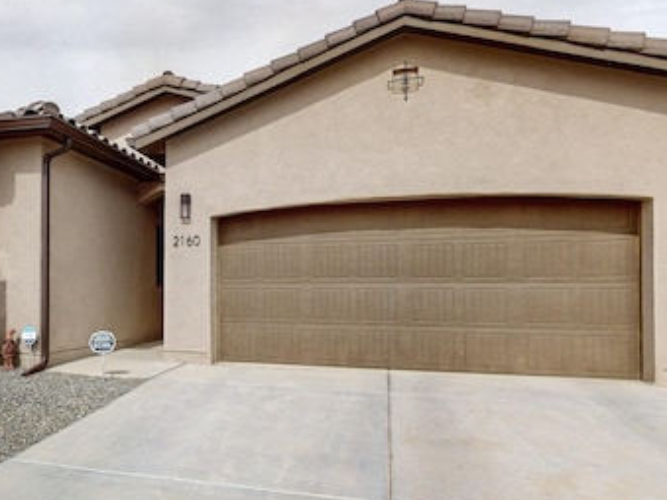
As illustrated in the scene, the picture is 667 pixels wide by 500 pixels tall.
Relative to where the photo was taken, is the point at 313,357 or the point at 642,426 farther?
the point at 313,357

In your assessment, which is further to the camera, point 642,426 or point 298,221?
point 298,221

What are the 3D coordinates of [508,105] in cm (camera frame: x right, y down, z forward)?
(223, -193, 774)

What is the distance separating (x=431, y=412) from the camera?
5565mm

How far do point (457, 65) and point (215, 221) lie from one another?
4138 millimetres

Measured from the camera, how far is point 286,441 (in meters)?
4.40

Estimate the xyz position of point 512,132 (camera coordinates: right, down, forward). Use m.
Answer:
(2.28, -1.56, 7.72)

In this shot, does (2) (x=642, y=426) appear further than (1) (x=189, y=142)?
No

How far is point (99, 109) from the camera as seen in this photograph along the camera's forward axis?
39.7ft

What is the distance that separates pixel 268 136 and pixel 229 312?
9.40 feet

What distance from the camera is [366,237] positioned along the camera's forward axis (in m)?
7.98

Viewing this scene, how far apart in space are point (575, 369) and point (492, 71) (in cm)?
422

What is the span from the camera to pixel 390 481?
147 inches

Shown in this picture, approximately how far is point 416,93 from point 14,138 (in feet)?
20.3

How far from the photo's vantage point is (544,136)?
7.70 m

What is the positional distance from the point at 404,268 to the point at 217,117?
378 cm

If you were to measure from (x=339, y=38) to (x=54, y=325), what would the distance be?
6.22m

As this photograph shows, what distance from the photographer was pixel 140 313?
33.4ft

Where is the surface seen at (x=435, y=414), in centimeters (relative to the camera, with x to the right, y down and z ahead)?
(99, 173, 550)

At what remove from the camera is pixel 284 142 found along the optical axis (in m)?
7.92

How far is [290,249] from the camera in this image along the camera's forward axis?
8.04 meters
